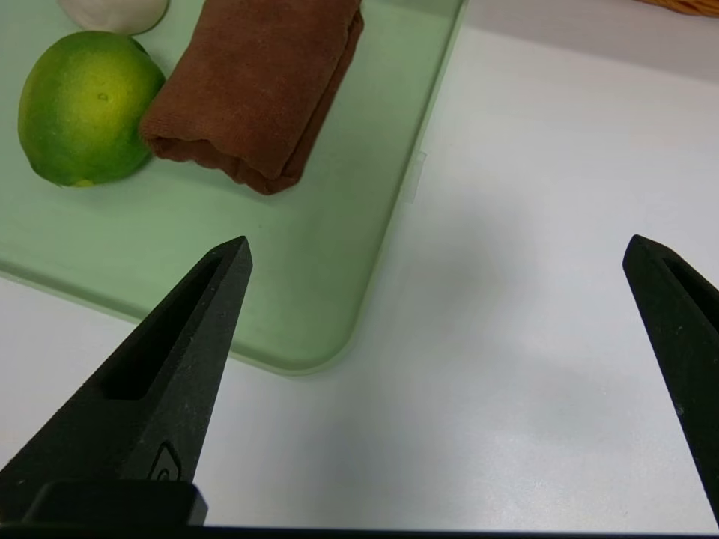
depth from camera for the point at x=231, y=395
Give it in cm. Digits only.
26.7
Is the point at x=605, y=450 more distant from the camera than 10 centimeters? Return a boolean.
True
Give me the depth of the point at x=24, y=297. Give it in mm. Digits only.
295
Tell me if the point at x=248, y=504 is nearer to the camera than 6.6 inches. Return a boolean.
False
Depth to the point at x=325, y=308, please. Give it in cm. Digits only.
26.8
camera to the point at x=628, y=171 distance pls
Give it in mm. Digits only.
260
